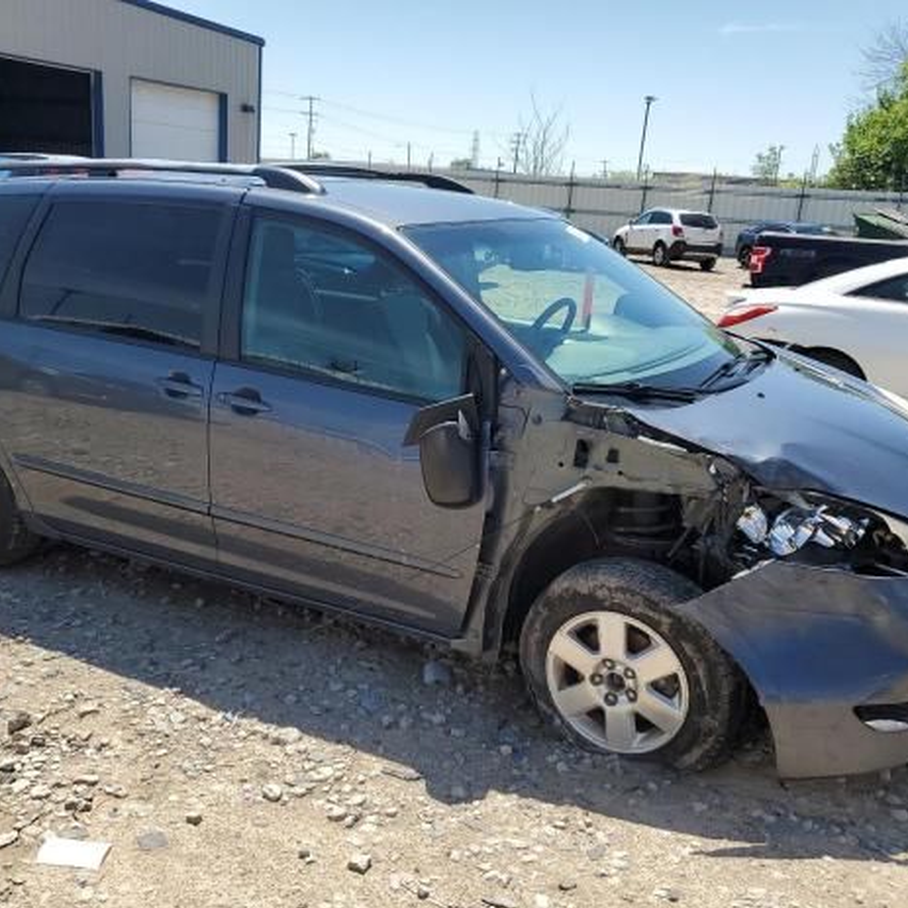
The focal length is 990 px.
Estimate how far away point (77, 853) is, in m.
2.705
